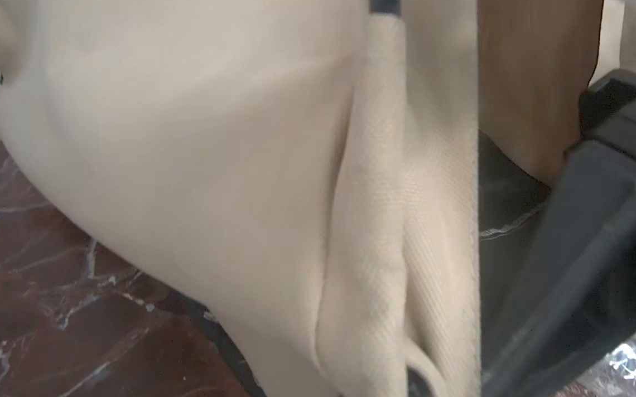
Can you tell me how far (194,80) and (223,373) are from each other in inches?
9.95

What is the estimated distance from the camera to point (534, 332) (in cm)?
8.1

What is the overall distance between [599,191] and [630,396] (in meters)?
0.324

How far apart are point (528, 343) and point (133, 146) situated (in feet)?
0.376

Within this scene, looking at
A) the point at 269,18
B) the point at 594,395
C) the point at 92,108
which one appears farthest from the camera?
the point at 594,395

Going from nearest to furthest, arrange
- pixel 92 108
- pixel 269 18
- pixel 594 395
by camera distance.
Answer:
1. pixel 269 18
2. pixel 92 108
3. pixel 594 395

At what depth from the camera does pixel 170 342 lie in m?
0.317

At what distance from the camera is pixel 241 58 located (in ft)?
0.313

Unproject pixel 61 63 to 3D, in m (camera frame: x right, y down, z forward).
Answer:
(-0.084, -0.043, 0.140)

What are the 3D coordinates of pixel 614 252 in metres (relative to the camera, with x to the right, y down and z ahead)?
(0.069, 0.012, 0.078)

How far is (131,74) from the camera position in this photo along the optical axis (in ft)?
0.391

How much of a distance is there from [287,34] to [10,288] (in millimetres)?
346

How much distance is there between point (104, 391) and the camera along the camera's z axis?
0.297 metres

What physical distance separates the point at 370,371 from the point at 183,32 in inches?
3.72

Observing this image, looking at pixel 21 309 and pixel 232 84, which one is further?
pixel 21 309

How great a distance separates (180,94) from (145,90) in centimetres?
1.5

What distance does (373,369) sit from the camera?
0.211 ft

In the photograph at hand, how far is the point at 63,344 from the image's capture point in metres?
0.314

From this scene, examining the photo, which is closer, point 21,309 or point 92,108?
point 92,108

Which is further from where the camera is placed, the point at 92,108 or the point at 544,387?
the point at 92,108

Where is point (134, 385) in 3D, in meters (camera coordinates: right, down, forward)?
(-0.123, 0.120, 0.299)

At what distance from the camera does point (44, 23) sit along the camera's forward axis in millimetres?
149

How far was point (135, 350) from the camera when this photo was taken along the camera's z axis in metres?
0.313
